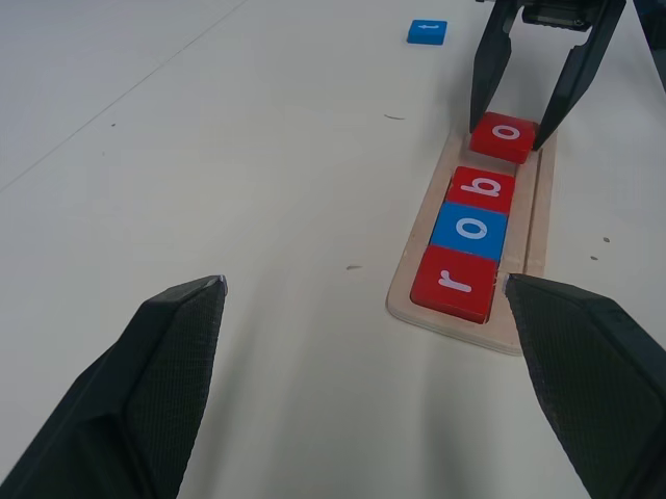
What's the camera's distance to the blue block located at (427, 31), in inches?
12.9

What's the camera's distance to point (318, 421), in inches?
5.8

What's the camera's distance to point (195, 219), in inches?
8.3

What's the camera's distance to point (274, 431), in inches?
5.7

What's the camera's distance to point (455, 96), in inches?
11.0

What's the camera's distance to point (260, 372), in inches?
6.2

